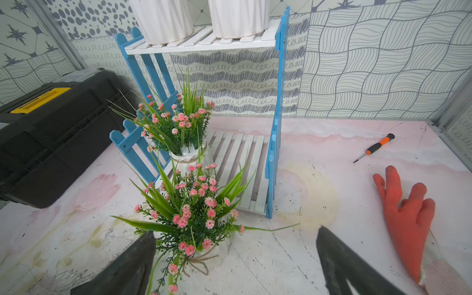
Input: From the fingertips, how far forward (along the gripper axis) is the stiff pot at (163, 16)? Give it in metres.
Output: 0.238 metres.
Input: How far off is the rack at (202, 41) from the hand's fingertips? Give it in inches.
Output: 10.3 inches.
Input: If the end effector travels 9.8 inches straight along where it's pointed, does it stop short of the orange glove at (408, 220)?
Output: No.
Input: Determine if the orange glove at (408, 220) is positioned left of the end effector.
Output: No.
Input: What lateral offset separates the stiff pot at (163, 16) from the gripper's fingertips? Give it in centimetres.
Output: Left: 10.9 centimetres.
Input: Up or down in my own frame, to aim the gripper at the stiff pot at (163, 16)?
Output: Up.
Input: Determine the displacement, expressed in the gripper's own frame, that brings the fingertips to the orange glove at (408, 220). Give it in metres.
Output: Right: 0.292 metres, then down: 0.142 metres, then forward: 0.134 metres.
